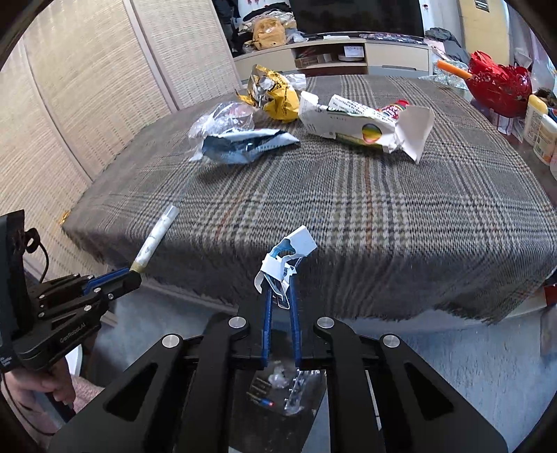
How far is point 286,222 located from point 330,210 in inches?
1.41

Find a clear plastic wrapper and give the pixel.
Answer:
[223,120]

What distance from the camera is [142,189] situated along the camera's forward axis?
11.09 inches

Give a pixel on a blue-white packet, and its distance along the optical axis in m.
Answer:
(244, 145), 0.205 m

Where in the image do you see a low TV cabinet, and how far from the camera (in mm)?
(334, 52), 1117 mm

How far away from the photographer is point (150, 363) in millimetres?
53

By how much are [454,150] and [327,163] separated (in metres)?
0.160

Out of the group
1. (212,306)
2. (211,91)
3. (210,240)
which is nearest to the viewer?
(210,240)

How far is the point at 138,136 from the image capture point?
1.902 ft

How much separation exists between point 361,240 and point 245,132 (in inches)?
5.84

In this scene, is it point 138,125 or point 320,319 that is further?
point 138,125

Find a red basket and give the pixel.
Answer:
(498,84)

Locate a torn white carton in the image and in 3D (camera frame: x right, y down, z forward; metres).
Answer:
(366, 125), at (0.085, -0.099, 0.176)

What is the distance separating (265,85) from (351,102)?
12.3 centimetres

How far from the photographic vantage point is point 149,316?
1.846 ft

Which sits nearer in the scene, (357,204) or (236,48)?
(357,204)

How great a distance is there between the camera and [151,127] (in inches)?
23.28

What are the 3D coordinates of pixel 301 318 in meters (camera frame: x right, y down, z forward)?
(0.010, 0.038, 0.085)

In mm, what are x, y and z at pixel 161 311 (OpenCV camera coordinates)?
(-368, 258, 569)

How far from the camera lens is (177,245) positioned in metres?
0.194

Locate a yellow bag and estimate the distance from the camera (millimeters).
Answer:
(279,94), 244 millimeters

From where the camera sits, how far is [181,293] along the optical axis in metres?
0.544

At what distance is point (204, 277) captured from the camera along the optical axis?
243 millimetres
